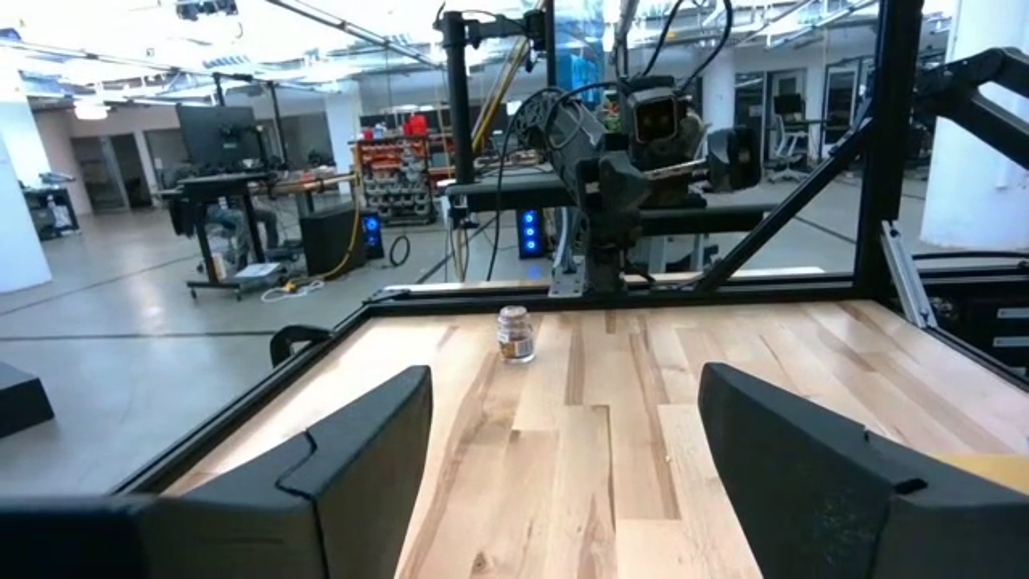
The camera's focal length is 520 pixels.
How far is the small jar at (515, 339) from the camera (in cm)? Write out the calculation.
True span ≈ 6.6 cm
Opposite edges: (515, 306), (515, 362)
Span in the image = 362 − 306 = 56 px
Distance = focal length × true span / span in the image = 520 × 6.6 / 56 = 61.3 cm
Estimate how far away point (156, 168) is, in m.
5.522
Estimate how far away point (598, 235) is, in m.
0.734
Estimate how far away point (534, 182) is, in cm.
122.5
